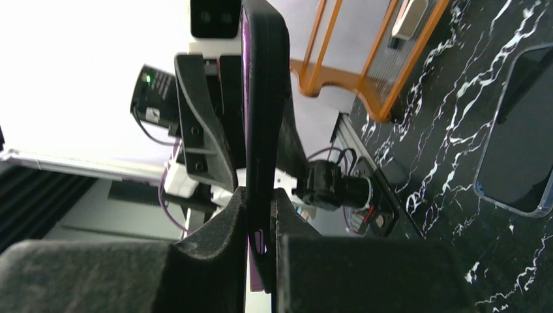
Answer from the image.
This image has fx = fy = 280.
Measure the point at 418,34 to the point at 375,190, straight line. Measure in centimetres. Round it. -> 27
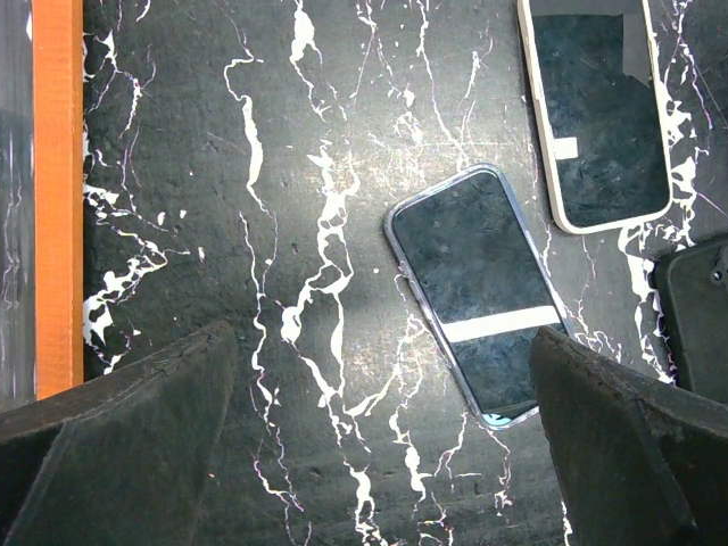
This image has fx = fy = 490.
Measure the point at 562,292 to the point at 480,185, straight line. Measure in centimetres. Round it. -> 9
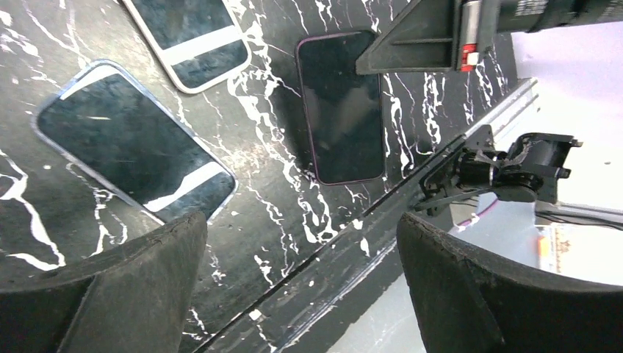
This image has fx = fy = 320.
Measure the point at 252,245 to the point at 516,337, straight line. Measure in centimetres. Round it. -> 28
